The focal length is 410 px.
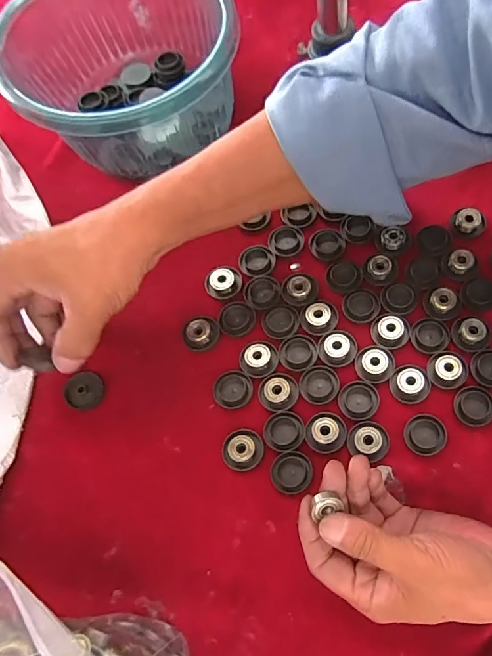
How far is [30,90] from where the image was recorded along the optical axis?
49.3 cm

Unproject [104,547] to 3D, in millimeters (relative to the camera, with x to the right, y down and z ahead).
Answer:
(-107, 177, 326)

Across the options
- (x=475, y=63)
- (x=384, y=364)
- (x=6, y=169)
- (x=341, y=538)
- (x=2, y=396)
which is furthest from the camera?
(x=6, y=169)

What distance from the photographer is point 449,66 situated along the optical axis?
266 mm

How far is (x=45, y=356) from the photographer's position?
355mm

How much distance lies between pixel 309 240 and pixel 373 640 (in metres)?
0.34

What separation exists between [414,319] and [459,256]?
7.1 centimetres

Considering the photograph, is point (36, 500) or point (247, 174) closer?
point (247, 174)

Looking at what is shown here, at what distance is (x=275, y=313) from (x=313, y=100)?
16.1 centimetres

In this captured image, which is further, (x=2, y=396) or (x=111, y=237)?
(x=2, y=396)

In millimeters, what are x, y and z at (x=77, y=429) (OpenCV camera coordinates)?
(-135, 94, 377)

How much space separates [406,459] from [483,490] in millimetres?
65

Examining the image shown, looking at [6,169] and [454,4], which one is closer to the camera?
[454,4]

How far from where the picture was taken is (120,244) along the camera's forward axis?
1.031ft

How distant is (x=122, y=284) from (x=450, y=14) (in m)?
0.26

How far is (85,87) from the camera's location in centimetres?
55.4

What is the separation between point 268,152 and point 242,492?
0.25m

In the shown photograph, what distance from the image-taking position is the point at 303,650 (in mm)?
253

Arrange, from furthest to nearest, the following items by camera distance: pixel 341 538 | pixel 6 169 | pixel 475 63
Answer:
pixel 6 169, pixel 475 63, pixel 341 538

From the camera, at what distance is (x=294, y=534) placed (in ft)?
0.95

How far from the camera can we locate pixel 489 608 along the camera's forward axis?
7.40 inches

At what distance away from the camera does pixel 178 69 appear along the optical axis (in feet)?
1.78

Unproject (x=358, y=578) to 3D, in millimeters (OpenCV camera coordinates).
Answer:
(71, 160, 228)
